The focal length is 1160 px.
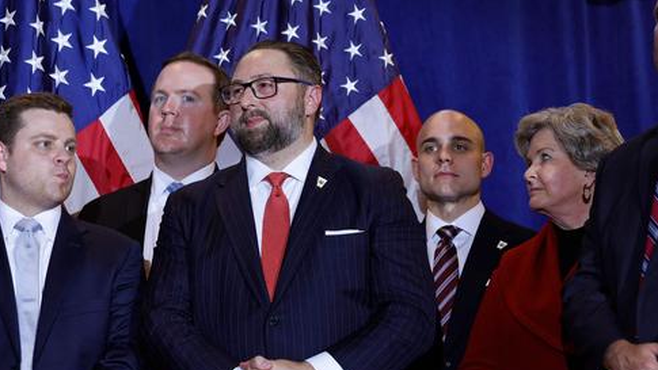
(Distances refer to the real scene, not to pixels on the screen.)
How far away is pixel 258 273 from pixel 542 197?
1.10m

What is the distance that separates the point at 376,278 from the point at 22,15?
225 centimetres

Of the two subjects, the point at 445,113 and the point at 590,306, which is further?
the point at 445,113

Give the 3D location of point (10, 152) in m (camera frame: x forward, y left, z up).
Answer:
(3.33, 0.91, 0.09)

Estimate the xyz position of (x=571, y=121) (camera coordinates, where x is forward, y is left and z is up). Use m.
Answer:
(3.65, -0.77, 0.20)

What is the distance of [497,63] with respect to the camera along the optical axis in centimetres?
498

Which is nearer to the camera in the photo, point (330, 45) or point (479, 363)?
point (479, 363)

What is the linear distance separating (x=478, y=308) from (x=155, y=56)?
203 cm

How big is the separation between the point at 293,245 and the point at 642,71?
2.43m

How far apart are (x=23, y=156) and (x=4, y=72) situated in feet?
4.30

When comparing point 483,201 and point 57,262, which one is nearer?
point 57,262

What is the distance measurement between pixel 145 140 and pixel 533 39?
67.1 inches

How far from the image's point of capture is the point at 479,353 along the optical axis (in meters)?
3.44

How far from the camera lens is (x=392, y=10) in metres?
5.05

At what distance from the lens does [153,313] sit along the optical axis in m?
2.96

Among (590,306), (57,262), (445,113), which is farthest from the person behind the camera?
(445,113)

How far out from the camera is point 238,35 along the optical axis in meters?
4.60

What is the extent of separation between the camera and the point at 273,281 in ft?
9.66

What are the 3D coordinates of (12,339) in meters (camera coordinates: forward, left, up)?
(3.01, 0.81, -0.40)

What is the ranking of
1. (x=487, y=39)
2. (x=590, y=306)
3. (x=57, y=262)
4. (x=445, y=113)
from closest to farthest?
(x=590, y=306) < (x=57, y=262) < (x=445, y=113) < (x=487, y=39)

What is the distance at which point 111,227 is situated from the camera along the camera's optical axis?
3.92 metres

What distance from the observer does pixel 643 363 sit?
2.39 meters

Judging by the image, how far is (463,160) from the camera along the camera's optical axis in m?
4.13
